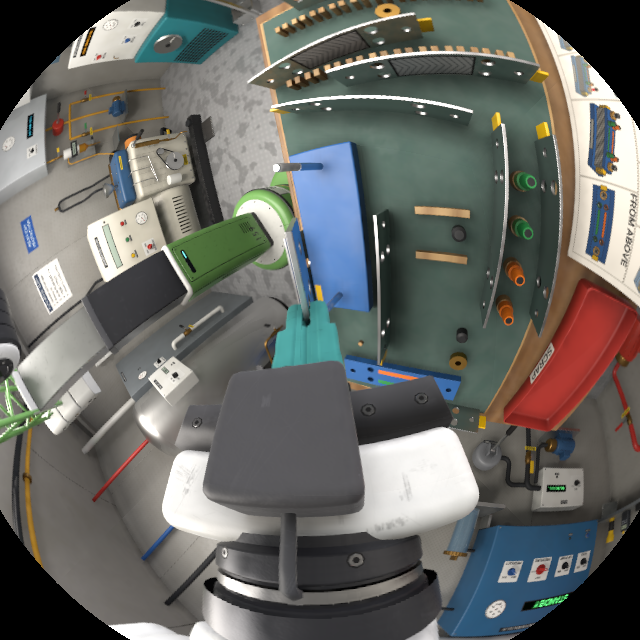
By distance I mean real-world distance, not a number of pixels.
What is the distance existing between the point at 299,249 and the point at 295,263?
0.85 inches

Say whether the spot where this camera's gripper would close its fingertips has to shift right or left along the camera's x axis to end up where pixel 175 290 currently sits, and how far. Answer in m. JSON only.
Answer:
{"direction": "left", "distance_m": 0.436}

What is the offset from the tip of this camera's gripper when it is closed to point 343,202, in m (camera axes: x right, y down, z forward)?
(0.038, -0.152, 0.105)

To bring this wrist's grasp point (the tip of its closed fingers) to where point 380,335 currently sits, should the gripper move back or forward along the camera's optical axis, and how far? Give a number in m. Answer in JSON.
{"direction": "forward", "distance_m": 0.157}

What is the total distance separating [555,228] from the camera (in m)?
0.123

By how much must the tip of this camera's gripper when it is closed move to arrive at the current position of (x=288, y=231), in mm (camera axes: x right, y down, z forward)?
(-9, -46, -48)

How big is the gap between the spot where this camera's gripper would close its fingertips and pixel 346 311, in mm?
247

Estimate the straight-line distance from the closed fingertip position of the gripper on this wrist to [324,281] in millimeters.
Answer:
206

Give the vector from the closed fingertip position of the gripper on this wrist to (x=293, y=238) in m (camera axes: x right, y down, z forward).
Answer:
(-0.007, -0.042, -0.046)

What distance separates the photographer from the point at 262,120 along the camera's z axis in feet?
3.299

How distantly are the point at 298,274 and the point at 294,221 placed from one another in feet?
0.141

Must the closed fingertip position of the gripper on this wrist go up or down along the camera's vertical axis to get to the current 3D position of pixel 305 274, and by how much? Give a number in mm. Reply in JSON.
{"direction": "up", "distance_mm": 31}

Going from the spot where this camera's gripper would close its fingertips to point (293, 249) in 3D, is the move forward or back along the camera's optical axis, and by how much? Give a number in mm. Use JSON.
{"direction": "back", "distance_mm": 43}

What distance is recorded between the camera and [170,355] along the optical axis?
1.465 metres

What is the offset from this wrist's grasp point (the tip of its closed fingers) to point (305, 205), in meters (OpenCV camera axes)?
(-0.014, -0.163, 0.134)

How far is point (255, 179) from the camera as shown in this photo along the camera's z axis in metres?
1.310

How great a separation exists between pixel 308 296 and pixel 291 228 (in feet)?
0.173

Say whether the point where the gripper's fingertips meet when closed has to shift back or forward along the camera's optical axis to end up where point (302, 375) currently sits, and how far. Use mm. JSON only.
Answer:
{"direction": "back", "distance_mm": 105}

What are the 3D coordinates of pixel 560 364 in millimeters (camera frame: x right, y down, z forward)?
(413, 76, 219)

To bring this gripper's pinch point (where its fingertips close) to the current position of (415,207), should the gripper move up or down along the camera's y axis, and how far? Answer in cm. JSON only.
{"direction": "up", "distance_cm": 13.7}
